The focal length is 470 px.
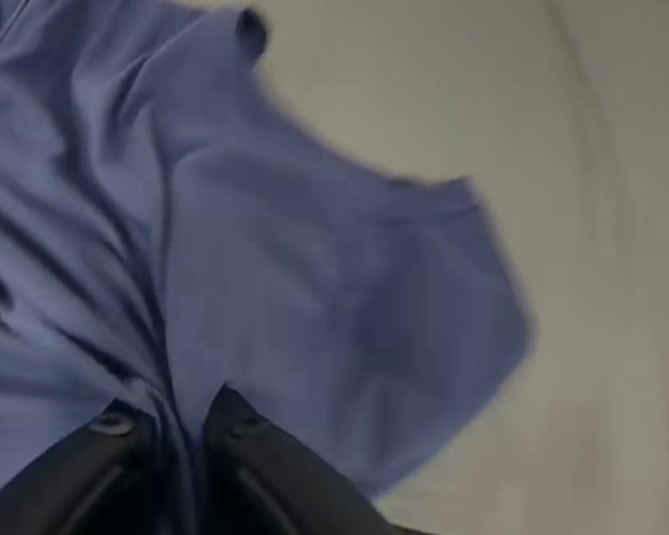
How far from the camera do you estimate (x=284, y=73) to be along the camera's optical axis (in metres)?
0.250

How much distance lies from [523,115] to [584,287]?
124mm

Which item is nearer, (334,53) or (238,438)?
(238,438)

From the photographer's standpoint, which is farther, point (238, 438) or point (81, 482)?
point (238, 438)

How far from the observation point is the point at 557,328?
272 mm

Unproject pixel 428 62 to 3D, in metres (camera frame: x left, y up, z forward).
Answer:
(-0.070, 0.133, 0.297)

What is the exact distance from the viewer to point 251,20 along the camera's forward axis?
249 mm

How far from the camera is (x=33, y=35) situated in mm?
165

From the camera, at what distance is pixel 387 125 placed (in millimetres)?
265

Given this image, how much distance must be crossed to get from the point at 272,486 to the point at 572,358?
252 mm

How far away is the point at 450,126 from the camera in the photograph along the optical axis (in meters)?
0.284

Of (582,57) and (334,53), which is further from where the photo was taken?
(582,57)

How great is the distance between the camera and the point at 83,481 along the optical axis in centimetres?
6.6

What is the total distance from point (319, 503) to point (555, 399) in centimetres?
23.3

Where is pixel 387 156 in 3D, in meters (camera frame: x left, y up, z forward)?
(-0.031, 0.060, 0.258)

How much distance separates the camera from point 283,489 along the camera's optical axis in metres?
0.074

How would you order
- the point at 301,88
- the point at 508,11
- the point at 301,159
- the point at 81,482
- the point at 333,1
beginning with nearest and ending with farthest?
the point at 81,482 < the point at 301,159 < the point at 301,88 < the point at 333,1 < the point at 508,11

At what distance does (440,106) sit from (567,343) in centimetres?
16.5

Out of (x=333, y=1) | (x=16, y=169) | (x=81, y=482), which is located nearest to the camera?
(x=81, y=482)

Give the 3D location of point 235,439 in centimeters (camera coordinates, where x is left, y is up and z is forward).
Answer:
(1.7, -3.4, 8.6)

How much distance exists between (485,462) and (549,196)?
0.171 metres

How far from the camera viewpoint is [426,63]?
0.296m

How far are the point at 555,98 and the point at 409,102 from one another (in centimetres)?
15.2
